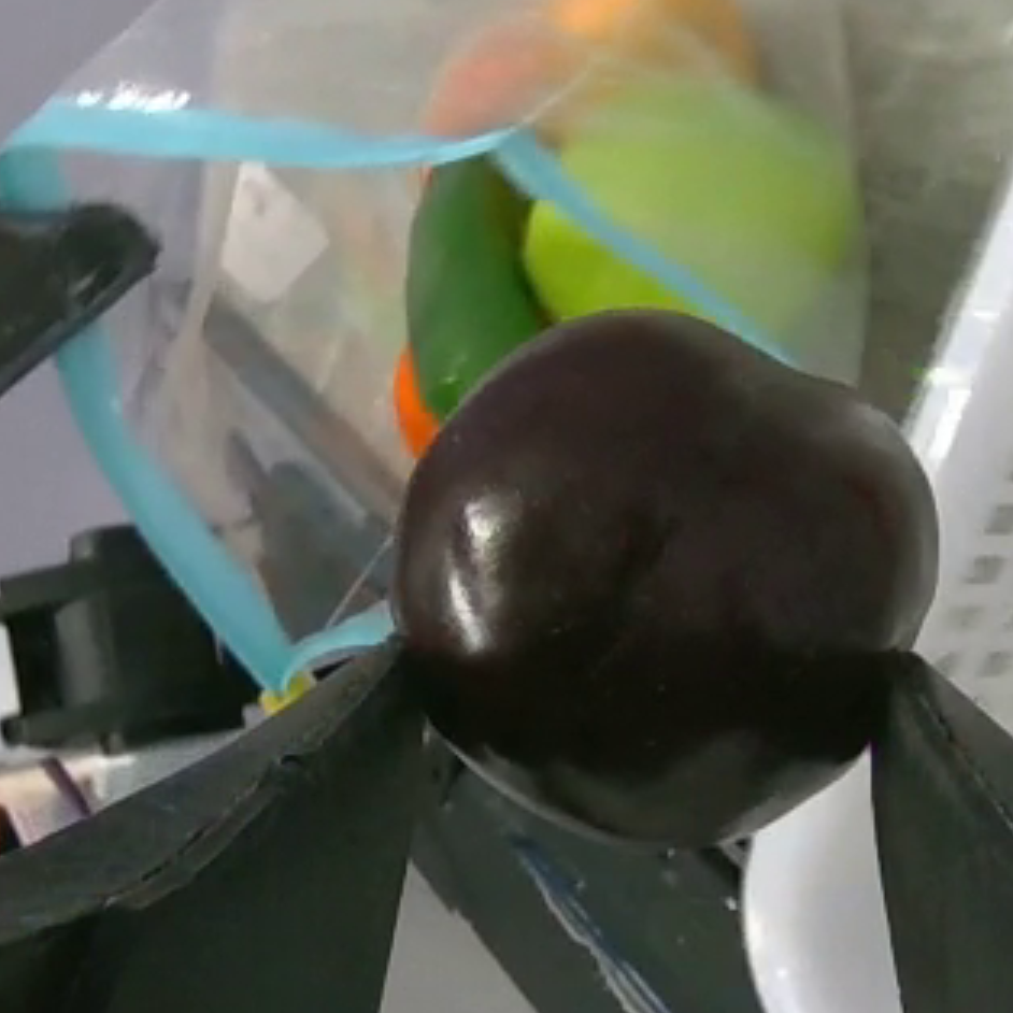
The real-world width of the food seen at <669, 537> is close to 2.2 inches.
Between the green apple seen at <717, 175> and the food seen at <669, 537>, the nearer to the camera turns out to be the food.
